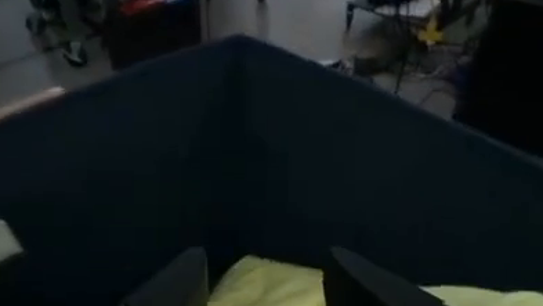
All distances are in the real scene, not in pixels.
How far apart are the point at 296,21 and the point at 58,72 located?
1348 millimetres

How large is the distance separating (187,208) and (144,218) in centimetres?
4.0

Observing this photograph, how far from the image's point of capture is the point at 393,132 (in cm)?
27.5

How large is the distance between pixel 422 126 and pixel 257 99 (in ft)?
0.409

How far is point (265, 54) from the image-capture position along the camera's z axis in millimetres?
322

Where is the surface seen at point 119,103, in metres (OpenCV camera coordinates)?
(-0.101, -0.033, 0.291)

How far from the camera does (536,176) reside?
0.230m

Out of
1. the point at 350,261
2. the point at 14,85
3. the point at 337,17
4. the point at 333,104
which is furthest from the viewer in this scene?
the point at 337,17

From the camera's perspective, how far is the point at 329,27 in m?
2.647

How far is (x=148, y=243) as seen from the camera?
1.142 feet

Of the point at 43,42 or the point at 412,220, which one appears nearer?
the point at 412,220

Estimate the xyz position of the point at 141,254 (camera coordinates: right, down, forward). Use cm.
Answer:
(-10.4, 8.1, 34.7)

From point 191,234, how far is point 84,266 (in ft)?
0.315

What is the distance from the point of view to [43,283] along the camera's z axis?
28.9 centimetres

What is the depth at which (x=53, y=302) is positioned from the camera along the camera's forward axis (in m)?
0.298

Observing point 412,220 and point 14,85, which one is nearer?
point 412,220

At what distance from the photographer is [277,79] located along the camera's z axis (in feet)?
1.058

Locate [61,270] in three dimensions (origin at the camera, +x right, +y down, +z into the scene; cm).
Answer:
(-14.8, 8.3, 29.7)

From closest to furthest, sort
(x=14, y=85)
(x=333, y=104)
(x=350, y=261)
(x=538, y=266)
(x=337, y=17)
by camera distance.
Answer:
(x=350, y=261) < (x=538, y=266) < (x=333, y=104) < (x=14, y=85) < (x=337, y=17)

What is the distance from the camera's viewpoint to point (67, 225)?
0.292 meters

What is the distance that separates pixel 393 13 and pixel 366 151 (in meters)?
2.461

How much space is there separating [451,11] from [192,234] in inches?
107.00

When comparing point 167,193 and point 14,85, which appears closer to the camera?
point 167,193
